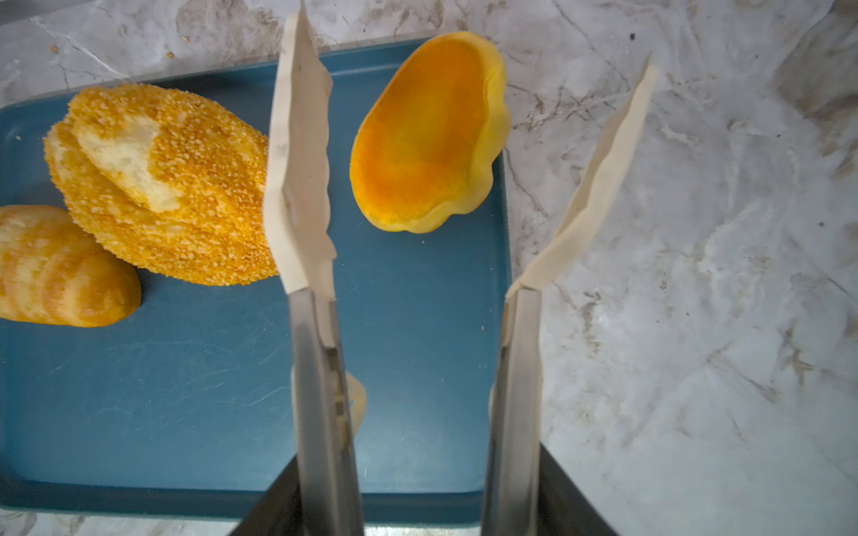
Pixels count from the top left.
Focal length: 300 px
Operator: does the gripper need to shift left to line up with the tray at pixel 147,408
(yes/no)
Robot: Yes.
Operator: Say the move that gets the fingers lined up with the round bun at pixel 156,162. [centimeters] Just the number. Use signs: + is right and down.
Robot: -12.7, -6.4
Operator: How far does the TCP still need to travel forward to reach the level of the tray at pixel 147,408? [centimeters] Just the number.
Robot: 8.1
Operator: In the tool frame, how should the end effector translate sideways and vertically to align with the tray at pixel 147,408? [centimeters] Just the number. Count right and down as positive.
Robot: -18.4, 8.5
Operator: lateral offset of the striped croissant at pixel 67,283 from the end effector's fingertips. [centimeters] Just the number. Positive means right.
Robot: -20.6
